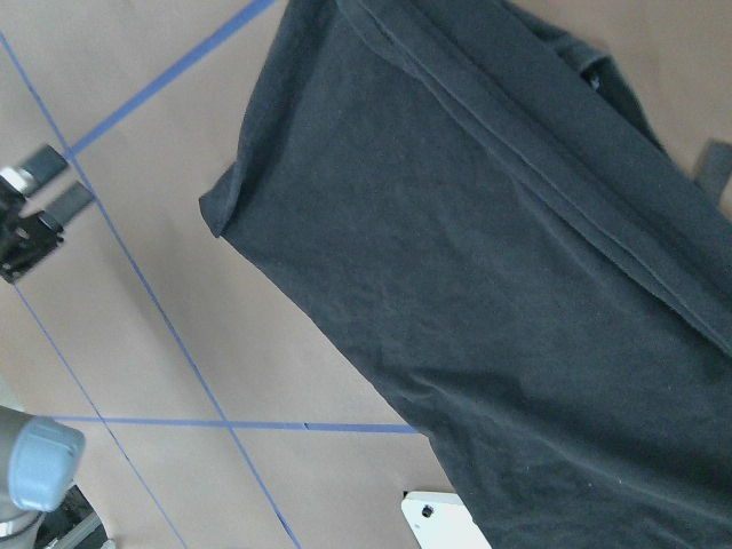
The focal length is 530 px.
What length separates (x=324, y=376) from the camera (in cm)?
56.5

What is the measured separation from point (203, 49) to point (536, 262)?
322 mm

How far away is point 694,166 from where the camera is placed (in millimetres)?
296

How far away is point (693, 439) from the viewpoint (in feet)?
1.168

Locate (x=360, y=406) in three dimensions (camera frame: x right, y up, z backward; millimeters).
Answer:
(-7, -141, -555)

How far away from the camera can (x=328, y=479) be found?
2.142 ft

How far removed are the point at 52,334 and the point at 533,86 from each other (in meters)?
0.918

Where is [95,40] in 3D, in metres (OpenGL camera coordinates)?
(-0.264, 0.226, -0.512)

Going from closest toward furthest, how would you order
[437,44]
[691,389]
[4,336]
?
[437,44], [691,389], [4,336]

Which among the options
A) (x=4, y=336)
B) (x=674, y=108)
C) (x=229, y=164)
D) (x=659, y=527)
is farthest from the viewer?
(x=4, y=336)

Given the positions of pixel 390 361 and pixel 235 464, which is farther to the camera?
pixel 235 464

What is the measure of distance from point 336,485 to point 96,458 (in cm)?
70.5

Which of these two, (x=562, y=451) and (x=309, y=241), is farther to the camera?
(x=309, y=241)

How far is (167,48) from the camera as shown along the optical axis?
46.6 centimetres

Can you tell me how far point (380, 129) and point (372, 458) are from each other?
14.44 inches

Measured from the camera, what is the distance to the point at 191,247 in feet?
1.920

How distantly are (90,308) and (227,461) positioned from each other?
12.02 inches

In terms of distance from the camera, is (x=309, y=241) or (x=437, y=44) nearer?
(x=437, y=44)

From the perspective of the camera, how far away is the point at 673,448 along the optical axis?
1.193 ft

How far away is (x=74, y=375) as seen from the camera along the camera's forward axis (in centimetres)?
95.1

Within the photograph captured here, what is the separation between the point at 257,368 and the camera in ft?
2.056

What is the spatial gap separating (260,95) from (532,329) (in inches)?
11.07

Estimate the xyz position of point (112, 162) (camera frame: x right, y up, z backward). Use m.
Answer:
(-0.285, 0.123, -0.591)
